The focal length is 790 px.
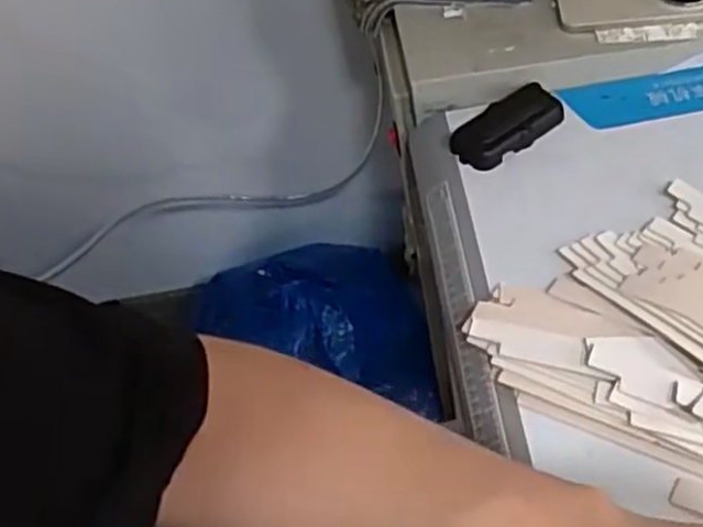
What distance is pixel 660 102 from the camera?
0.70 metres

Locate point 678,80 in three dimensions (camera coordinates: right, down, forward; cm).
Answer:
(31.0, -17.4, 70.1)

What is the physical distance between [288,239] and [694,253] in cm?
84.4

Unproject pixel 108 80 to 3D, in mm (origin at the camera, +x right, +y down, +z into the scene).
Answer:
(-321, -253, 1167)

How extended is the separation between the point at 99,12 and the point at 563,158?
69.2 cm

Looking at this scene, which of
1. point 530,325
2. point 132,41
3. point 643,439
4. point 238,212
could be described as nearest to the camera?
point 643,439

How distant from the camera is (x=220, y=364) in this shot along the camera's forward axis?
389mm

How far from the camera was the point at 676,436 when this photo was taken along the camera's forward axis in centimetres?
49.0

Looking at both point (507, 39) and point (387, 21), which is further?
point (387, 21)

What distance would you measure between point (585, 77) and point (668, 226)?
0.608 ft

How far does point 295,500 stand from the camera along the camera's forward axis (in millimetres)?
349

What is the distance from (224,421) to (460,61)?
1.503 ft

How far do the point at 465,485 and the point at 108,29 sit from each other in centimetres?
94.6

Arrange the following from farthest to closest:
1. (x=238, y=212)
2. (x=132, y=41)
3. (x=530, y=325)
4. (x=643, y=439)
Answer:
(x=238, y=212) → (x=132, y=41) → (x=530, y=325) → (x=643, y=439)

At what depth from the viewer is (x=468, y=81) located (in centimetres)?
71.7

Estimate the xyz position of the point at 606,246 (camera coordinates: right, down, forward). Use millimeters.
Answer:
(203, -13, 601)

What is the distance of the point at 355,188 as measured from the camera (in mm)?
1234

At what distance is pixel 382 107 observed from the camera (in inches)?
42.82

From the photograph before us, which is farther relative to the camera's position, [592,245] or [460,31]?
[460,31]

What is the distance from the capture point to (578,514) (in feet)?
1.02

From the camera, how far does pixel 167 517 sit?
1.257ft

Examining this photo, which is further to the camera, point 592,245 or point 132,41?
point 132,41

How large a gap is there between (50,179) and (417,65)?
753mm
